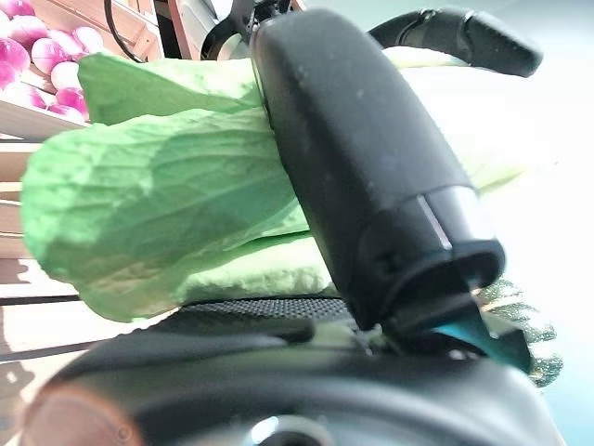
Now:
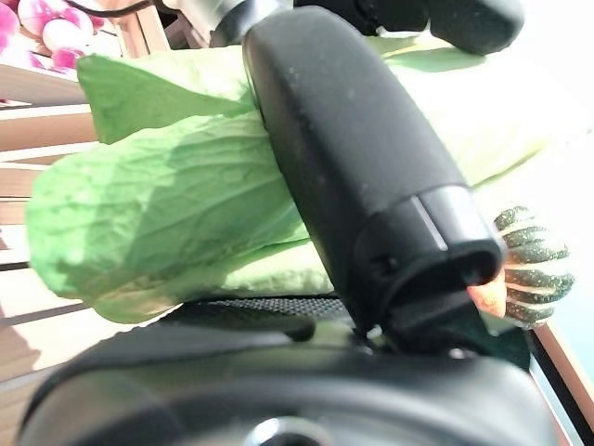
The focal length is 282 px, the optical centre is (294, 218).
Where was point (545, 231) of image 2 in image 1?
[530, 310]
